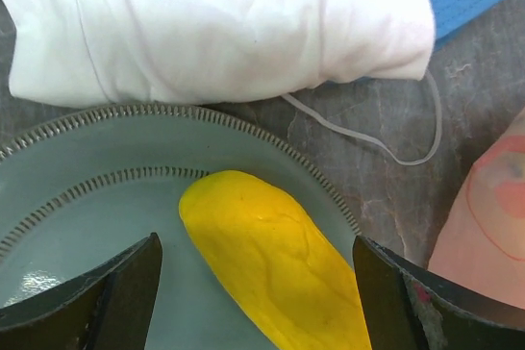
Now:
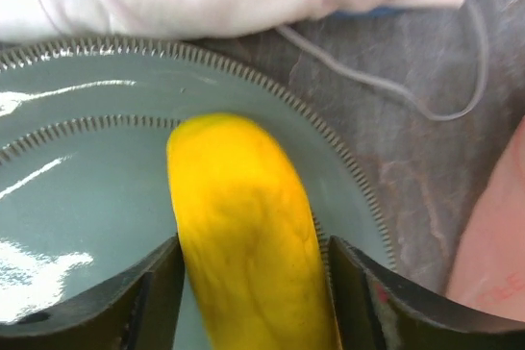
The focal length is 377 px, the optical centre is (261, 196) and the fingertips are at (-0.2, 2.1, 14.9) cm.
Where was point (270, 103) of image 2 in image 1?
[274, 154]
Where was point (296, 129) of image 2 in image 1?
[295, 175]
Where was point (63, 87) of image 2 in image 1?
[111, 144]
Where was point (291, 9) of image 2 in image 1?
[295, 82]
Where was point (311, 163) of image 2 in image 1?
[308, 203]
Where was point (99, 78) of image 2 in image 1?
[140, 136]
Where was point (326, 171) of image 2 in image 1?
[321, 209]
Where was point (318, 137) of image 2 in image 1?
[314, 182]
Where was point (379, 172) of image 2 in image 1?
[361, 209]
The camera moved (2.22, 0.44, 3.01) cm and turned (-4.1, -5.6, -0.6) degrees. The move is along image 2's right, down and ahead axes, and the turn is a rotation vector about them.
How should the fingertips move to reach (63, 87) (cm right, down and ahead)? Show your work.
Same point in image 1: (111, 144)
Lens distortion: small
Corrected for the turn = (111, 144) rotated by (4.1, 5.6, 0.6) degrees = (151, 117)
Shift in x = 151 − 63 = 88 px
Pixels from centre = 151 − 261 = -110 px
Depth = (focal length × move right − pixels from centre × move ahead) / shift = (377 × 2.22 − (-110) × 3.01) / 88 = (836.94 − (-331.1)) / 88 = 1168.04 / 88 = 13.3 cm
Right of the camera = (x − centre x) × depth / focal length = (63 − 261) × 13.3 / 377 = -7.0 cm
Down from the camera = (y − centre y) × depth / focal length = (87 − 196) × 13.3 / 377 = -3.8 cm
Offset = (right, down, depth) − fingertips = (-7.0, -3.8, 13.3) − (-0.2, 2.1, 14.9) = (-6.8, -5.9, -1.6) cm
Between the fingers? no
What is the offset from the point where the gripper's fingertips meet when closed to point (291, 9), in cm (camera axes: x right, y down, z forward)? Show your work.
Same point in image 1: (295, 82)
Lens distortion: small
Corrected for the turn = (295, 82) rotated by (4.1, 5.6, 0.6) degrees = (335, 51)
Shift in x = 335 − 291 = 44 px
Pixels from centre = 335 − 261 = 74 px
Depth = (focal length × move right − pixels from centre × move ahead) / shift = (377 × 2.22 − 74 × 3.01) / 44 = (836.94 − 222.74) / 44 = 614.2 / 44 = 14.0 cm
Right of the camera = (x − centre x) × depth / focal length = (291 − 261) × 14.0 / 377 = 1.1 cm
Down from the camera = (y − centre y) × depth / focal length = (9 − 196) × 14.0 / 377 = -6.9 cm
Offset = (right, down, depth) − fingertips = (1.1, -6.9, 14.0) − (-0.2, 2.1, 14.9) = (1.3, -9.0, -0.9) cm
Between the fingers? no
